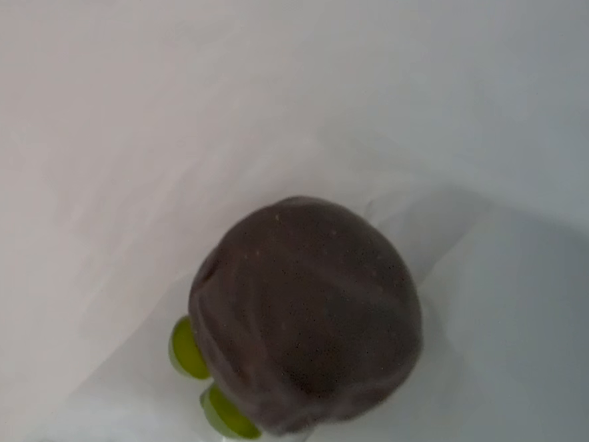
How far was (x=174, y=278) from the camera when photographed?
172 millimetres

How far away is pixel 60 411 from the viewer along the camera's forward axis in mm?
164

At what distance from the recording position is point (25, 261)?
0.185m

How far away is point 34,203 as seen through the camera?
0.192 metres

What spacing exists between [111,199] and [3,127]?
0.083m

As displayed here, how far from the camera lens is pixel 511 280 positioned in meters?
0.157

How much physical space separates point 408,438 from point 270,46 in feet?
0.469

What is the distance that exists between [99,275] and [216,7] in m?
0.123

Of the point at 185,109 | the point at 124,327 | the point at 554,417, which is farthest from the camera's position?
the point at 185,109

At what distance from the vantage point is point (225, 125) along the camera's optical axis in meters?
0.186

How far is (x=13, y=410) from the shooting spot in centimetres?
16.7

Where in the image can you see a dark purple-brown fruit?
[308,313]

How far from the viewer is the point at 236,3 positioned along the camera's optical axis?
7.91 inches

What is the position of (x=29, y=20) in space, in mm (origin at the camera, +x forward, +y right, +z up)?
(222, -144, 105)

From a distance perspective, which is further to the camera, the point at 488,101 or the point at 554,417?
the point at 488,101

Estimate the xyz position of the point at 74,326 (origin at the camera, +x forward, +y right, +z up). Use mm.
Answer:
(173, -92, -42)

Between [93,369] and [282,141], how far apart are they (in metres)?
0.114

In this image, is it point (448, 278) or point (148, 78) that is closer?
point (448, 278)
